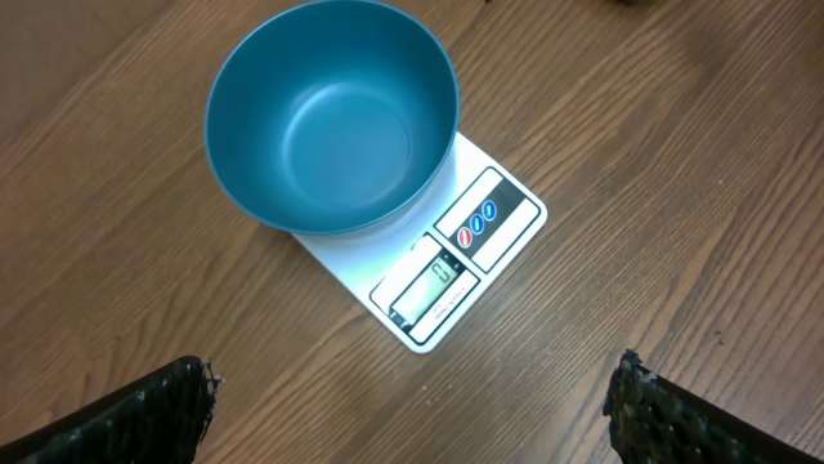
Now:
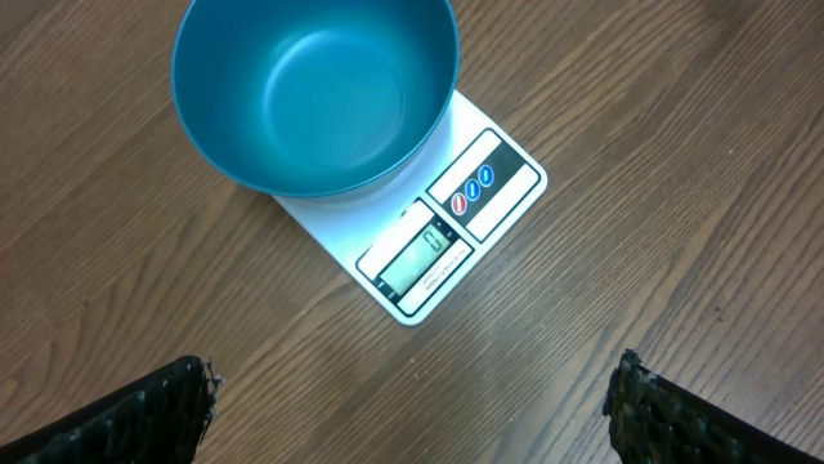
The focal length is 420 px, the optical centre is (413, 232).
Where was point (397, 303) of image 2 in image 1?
[409, 332]
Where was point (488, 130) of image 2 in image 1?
[490, 168]
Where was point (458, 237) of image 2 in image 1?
[465, 269]
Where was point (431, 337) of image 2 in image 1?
[442, 364]
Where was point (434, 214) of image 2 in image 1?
[442, 247]
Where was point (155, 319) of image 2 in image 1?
[181, 351]
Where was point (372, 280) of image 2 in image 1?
[385, 310]
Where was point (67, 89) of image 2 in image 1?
[106, 141]
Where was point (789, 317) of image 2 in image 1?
[789, 340]
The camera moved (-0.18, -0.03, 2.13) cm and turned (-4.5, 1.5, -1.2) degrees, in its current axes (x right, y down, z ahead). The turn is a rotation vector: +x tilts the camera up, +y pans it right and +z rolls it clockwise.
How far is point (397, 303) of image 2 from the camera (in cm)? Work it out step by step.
In image 1: (409, 332)
Lens distortion: small
With the camera's turn undone = (409, 332) rotated by (4.5, -1.5, 1.2) degrees = (396, 298)
Parallax in y = 298 - 303 = -5 px, too small to triangulate
Estimated depth ≈ 29.3 cm
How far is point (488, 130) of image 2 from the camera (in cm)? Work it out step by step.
In image 1: (490, 168)
Lens distortion: small
With the camera's turn undone = (490, 168) rotated by (4.5, -1.5, 1.2) degrees = (481, 136)
Parallax in x = 481 - 488 = -7 px, too small to triangulate
Estimated depth ≈ 30.6 cm
